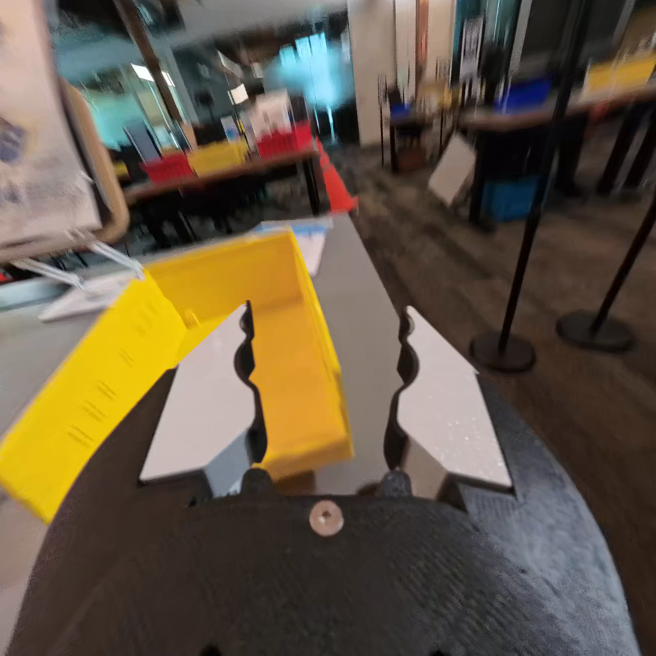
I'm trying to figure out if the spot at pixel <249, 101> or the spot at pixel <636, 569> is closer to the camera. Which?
The spot at pixel <636, 569>
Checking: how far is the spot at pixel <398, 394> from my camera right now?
8.1cm
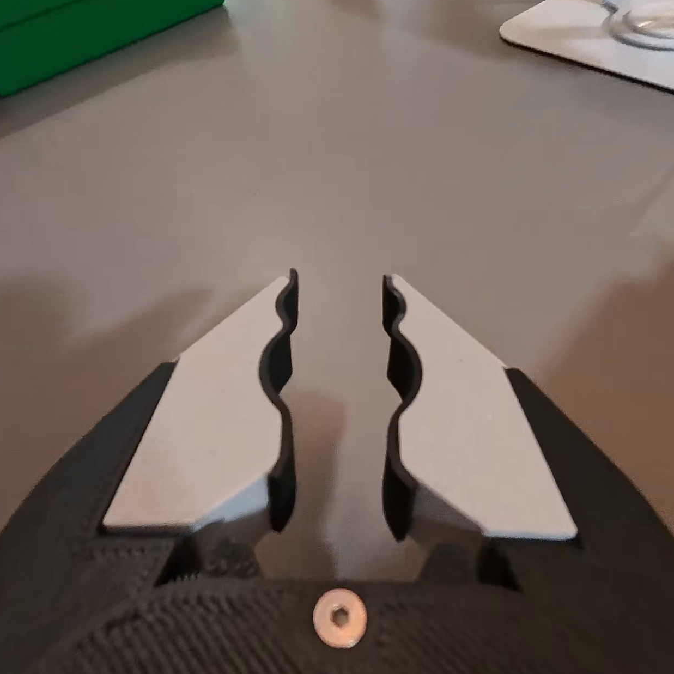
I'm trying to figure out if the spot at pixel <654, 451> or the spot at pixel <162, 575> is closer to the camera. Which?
The spot at pixel <162, 575>
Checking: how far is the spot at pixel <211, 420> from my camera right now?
8.1cm
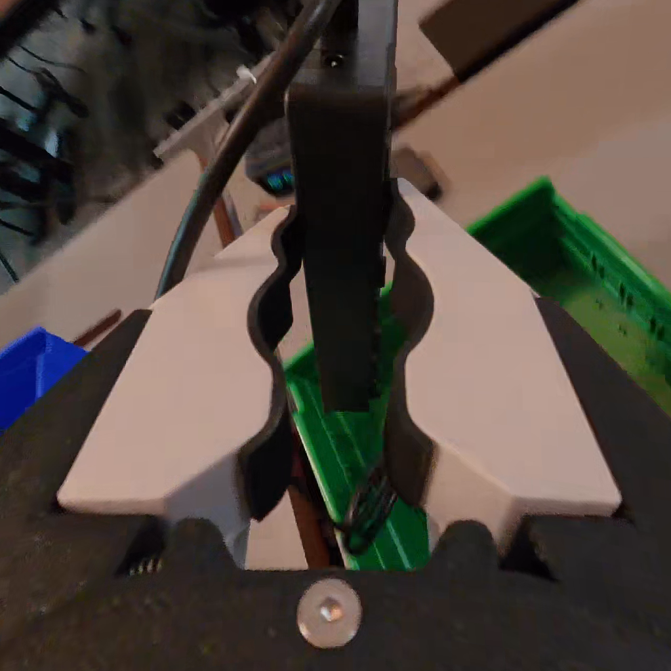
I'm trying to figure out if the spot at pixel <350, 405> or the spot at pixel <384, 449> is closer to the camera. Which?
The spot at pixel <384, 449>
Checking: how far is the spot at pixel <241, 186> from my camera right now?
57.9cm
